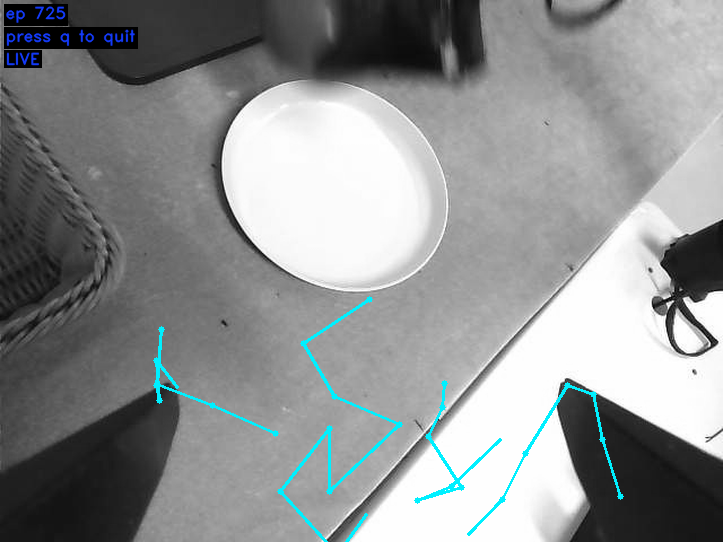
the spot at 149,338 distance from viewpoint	0.336 m.
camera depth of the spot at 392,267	0.416 m.
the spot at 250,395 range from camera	0.347 m.
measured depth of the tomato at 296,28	0.285 m.
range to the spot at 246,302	0.367 m.
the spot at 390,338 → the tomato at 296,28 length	0.225 m.
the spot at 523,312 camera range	0.453 m.
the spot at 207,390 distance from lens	0.338 m.
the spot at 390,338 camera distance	0.399 m.
